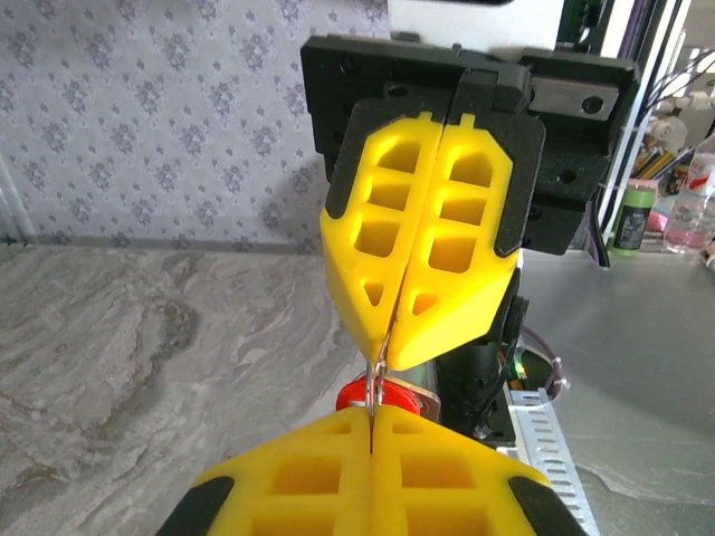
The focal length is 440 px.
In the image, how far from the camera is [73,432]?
16.66 inches

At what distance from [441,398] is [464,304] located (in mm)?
388

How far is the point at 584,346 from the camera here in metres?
0.536

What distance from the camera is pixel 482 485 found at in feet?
0.203

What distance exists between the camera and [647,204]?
0.675m

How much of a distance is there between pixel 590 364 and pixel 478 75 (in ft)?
1.584

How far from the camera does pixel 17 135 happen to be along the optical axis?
2.348 ft

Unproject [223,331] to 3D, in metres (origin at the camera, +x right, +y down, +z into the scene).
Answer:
(-0.176, 0.079, 0.554)

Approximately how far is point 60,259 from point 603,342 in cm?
80.6

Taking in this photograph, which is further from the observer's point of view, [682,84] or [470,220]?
[682,84]

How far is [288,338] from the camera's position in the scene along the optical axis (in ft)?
1.782

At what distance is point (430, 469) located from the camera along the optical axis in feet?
0.236

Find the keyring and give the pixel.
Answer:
(373, 389)

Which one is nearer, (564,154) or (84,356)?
(564,154)

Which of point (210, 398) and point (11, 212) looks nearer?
point (210, 398)

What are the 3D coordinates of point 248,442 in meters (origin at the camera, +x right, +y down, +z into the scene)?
(-0.109, 0.165, 0.415)

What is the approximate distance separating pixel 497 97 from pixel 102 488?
17.27 inches

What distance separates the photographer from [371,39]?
0.136 m
